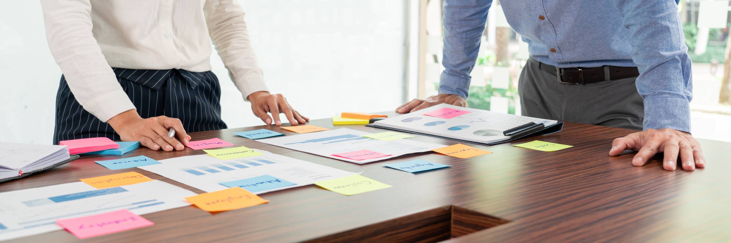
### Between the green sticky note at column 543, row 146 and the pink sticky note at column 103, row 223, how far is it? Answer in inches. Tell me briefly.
It comes to 26.7 inches.

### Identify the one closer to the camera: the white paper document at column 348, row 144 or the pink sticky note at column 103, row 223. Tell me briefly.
The pink sticky note, by the look of it.

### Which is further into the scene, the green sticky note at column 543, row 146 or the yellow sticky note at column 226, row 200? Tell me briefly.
The green sticky note, it's more distant.

